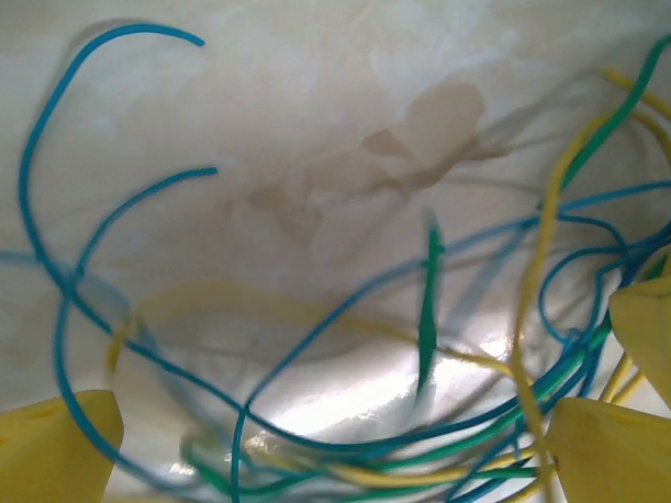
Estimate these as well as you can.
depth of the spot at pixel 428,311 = 13.4 cm.
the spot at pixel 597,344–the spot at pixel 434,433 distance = 6.5 cm.
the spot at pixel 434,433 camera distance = 13.8 cm.
